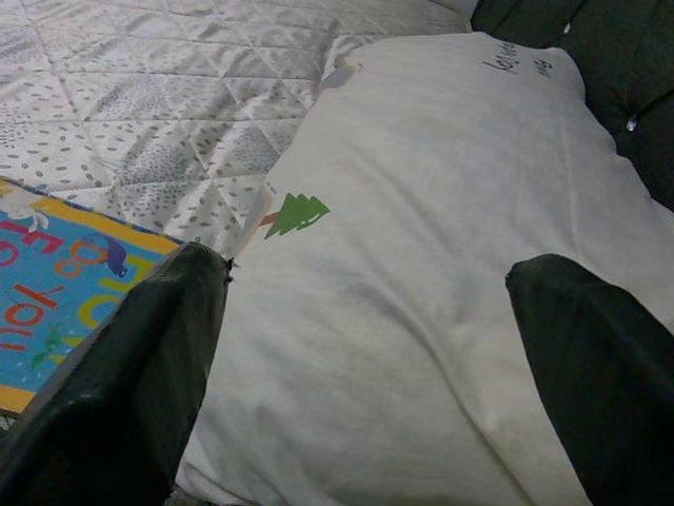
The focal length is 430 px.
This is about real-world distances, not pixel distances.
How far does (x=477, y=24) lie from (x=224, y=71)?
30.60 inches

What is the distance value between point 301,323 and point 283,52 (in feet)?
2.01

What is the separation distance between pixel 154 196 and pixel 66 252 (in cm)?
9.9

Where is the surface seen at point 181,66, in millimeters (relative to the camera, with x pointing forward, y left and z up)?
(573, 210, 249)

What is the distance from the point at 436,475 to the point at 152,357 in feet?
0.57

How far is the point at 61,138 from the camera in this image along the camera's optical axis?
0.41 meters

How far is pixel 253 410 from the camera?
217 millimetres

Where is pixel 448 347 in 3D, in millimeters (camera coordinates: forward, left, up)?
(200, -52, -45)

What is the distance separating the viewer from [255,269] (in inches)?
10.15

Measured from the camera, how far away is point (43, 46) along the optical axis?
505 mm

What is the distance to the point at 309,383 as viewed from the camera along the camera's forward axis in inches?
8.27

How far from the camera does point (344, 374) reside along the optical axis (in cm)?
20.5

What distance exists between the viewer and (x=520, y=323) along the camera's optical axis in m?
0.10

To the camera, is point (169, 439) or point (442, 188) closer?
point (169, 439)

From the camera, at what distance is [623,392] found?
2.55 inches

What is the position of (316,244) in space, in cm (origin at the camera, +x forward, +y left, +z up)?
(24.7, 1.2, 0.4)

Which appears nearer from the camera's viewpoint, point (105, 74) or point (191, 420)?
point (191, 420)

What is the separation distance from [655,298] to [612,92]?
34.2 cm

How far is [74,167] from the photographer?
0.39 m

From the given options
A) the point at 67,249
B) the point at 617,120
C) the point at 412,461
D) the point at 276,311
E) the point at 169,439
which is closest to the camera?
the point at 169,439

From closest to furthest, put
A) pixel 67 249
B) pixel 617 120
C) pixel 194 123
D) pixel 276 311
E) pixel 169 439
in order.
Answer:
pixel 169 439, pixel 276 311, pixel 67 249, pixel 617 120, pixel 194 123

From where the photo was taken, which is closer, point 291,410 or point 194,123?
point 291,410

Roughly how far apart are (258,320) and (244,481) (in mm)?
82
